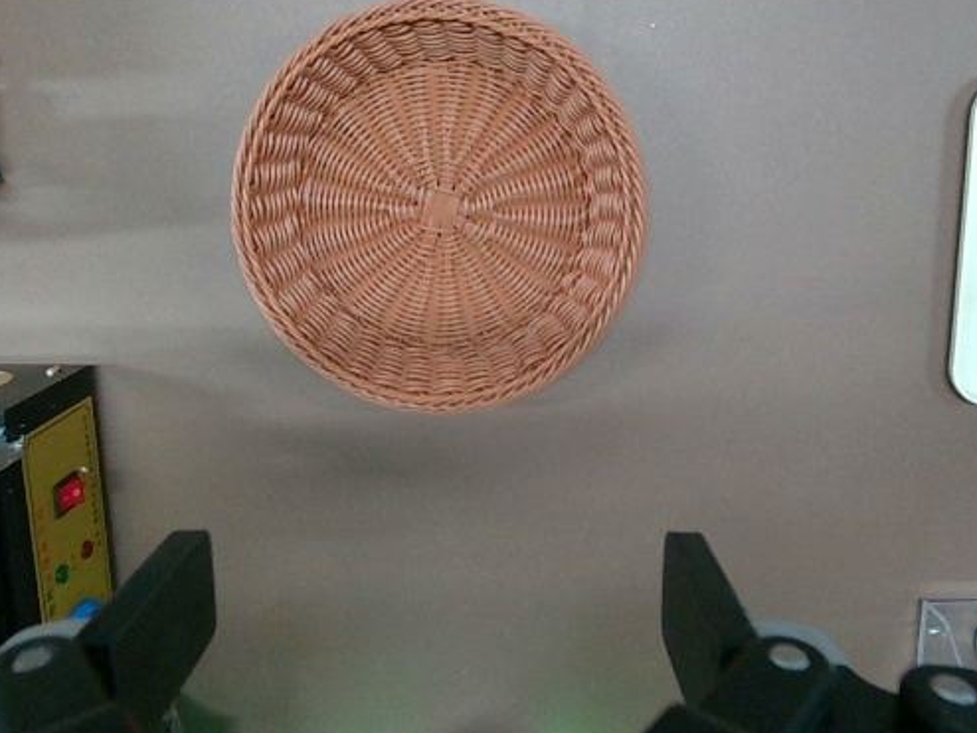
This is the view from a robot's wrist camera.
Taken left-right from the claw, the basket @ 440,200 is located 3.2 cm left.
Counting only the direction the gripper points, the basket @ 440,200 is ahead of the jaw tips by 43.5 cm.
